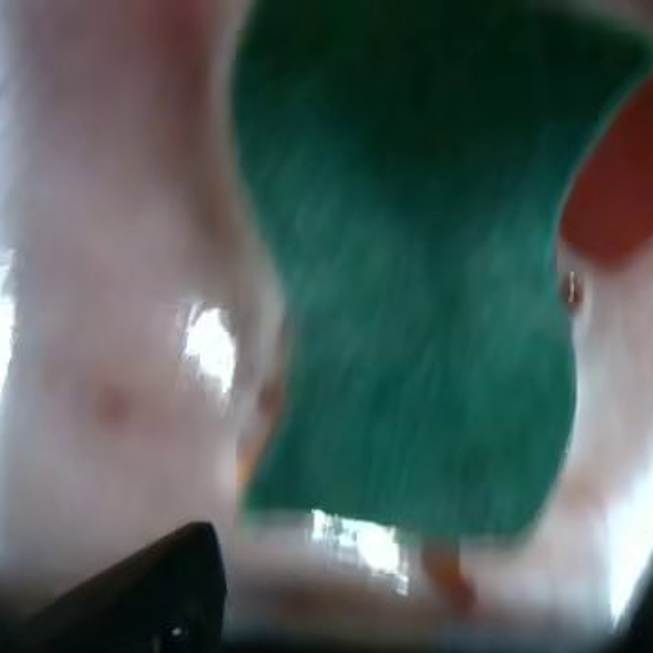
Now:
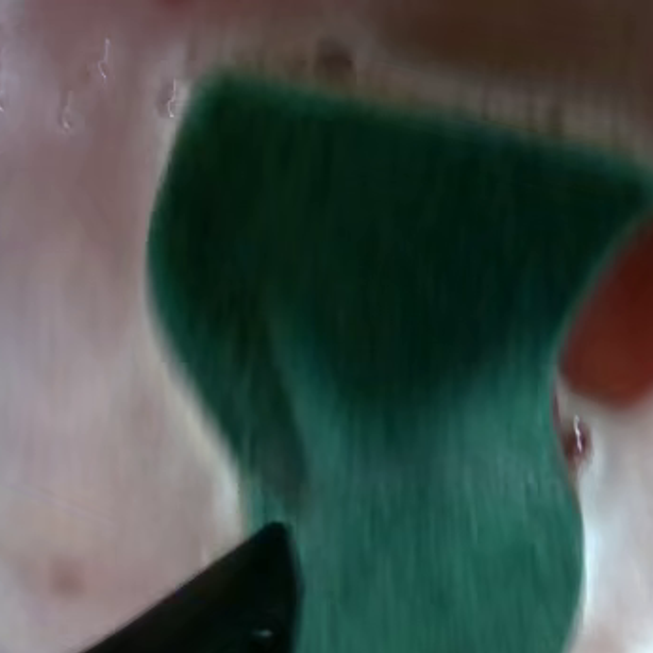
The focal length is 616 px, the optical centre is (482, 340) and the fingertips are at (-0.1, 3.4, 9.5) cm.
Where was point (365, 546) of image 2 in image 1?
[399, 358]
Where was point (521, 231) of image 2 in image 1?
[543, 89]
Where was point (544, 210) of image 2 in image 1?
[563, 72]
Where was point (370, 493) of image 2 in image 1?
[407, 311]
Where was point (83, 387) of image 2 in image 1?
[148, 217]
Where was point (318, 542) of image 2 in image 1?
[359, 351]
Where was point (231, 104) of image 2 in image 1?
out of view
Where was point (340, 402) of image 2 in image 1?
[388, 225]
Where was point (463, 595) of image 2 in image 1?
[477, 410]
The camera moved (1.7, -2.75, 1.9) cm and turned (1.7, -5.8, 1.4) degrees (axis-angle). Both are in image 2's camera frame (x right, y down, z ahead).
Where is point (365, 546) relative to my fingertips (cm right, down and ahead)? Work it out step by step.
Same point in image 1: (399, 358)
Lens distortion: small
With the camera's turn undone = (399, 358) rotated by (-1.7, 5.8, -1.4) degrees = (462, 377)
Parallax in y = 377 - 546 = -169 px
Pixels from centre = 377 - 340 = 37 px
Depth = (focal length * move down - pixels from centre * move ahead) / parallax = (616 * (-2.75) - 37 * 1.9) / (-169) = (-1694 - 70.3) / (-169) = -1764.3 / (-169) = 10.4 cm
Right of the camera = (x - centre x) * depth / focal length = (365 - 482) * 10.4 / 616 = -2.0 cm
Down from the camera = (y - centre y) * depth / focal length = (546 - 340) * 10.4 / 616 = 3.5 cm
Offset = (right, down, depth) - fingertips = (-2.0, 3.5, 10.4) - (-0.1, 3.4, 9.5) = (-1.9, 0.1, 0.9) cm
Between the fingers? maybe
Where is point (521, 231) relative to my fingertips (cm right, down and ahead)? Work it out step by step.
Same point in image 1: (543, 89)
Lens distortion: small
With the camera's turn undone = (543, 89) rotated by (-1.7, 5.8, -1.4) degrees = (600, 104)
Parallax in y = 104 - 231 = -127 px
Pixels from centre = 104 - 340 = -236 px
Depth = (focal length * move down - pixels from centre * move ahead) / parallax = (616 * (-2.75) - (-236) * 1.9) / (-127) = (-1694 - (-448.4)) / (-127) = -1245.6 / (-127) = 9.8 cm
Right of the camera = (x - centre x) * depth / focal length = (521 - 482) * 9.8 / 616 = 0.6 cm
Down from the camera = (y - centre y) * depth / focal length = (231 - 340) * 9.8 / 616 = -1.7 cm
Offset = (right, down, depth) - fingertips = (0.6, -1.7, 9.8) - (-0.1, 3.4, 9.5) = (0.7, -5.1, 0.3) cm
Between the fingers? no
